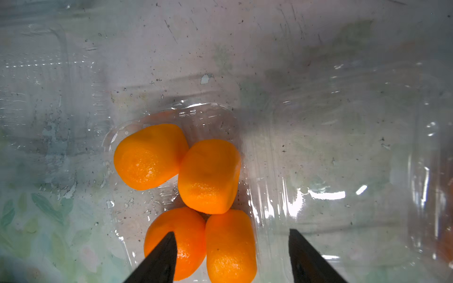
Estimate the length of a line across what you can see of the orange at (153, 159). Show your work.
Actual span ≈ 5.3 cm
Opposite edges: (139, 130), (164, 181)
Apparent span = √((164 − 139)² + (181 − 130)²) = 57 px
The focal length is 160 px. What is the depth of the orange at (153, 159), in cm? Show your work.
Depth = focal length × actual span ÷ apparent span = 160 × 5.3 ÷ 57 = 14.9 cm
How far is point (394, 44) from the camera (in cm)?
17.2
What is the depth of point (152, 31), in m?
0.204
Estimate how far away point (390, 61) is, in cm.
17.5
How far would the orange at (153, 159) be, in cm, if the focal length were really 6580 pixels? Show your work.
Depth = focal length × actual span ÷ apparent span = 6580 × 5.3 ÷ 57 = 611.8 cm
